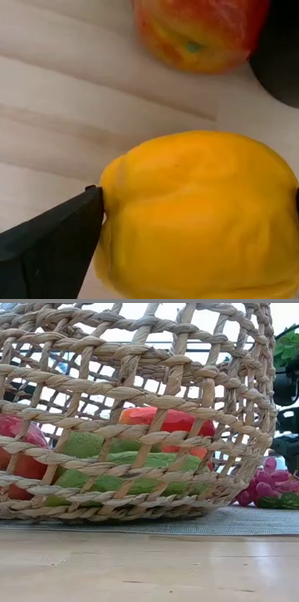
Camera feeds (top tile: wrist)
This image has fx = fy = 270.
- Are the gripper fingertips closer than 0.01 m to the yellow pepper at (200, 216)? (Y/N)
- N
